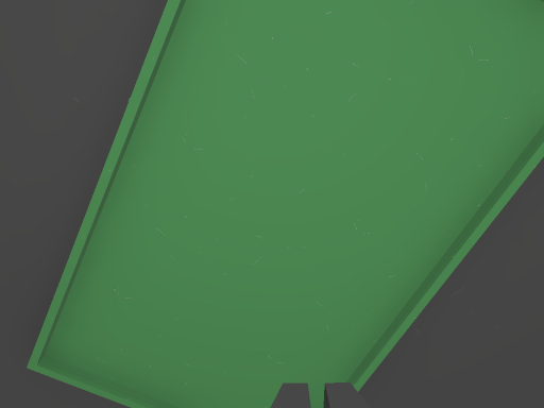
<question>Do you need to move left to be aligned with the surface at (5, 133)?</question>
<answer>yes</answer>
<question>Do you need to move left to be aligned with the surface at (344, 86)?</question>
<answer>no</answer>
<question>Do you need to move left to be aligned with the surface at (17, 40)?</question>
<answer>yes</answer>
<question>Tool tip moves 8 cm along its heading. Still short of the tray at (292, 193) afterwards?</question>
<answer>yes</answer>
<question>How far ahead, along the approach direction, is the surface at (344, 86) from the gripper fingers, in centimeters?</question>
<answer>13</answer>
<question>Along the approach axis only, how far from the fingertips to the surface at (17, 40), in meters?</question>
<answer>0.13</answer>
